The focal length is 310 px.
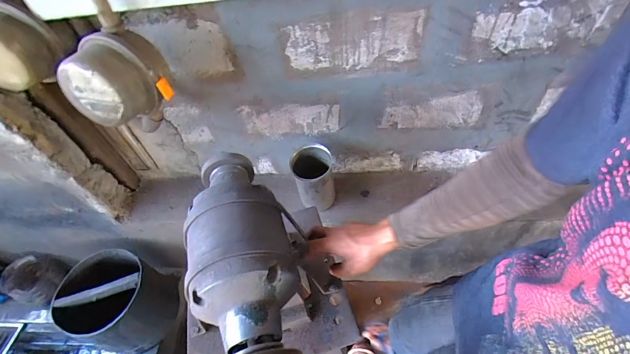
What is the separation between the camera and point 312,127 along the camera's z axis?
3.193 ft

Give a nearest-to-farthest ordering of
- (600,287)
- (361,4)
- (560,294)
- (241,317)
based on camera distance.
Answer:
(600,287)
(560,294)
(241,317)
(361,4)

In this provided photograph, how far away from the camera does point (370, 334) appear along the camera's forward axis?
3.973ft

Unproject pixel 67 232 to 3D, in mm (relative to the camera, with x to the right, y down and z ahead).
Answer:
(-962, 216, 1204)

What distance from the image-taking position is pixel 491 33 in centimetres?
72.1

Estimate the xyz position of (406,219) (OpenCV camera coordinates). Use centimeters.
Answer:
(13.6, 6.3, 45.9)

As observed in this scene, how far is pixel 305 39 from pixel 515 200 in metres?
0.587

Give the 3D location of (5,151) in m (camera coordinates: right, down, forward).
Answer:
(-0.833, -0.070, 0.835)

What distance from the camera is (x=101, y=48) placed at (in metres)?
0.582

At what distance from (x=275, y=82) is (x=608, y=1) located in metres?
0.765

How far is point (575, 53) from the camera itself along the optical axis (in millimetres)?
748

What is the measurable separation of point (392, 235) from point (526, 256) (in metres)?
0.173

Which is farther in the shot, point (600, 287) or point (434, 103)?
point (434, 103)

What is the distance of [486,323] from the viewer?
44.1 cm

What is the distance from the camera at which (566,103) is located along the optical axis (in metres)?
0.829

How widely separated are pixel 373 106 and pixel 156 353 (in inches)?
48.70

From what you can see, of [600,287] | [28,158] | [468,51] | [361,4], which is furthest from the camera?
[28,158]

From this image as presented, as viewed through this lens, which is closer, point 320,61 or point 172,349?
point 320,61

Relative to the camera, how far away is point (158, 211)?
3.694 ft

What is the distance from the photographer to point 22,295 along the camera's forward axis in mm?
1253

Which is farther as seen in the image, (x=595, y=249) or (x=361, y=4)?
(x=361, y=4)

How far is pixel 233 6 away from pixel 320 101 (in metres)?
0.333

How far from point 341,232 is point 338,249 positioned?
0.029 metres
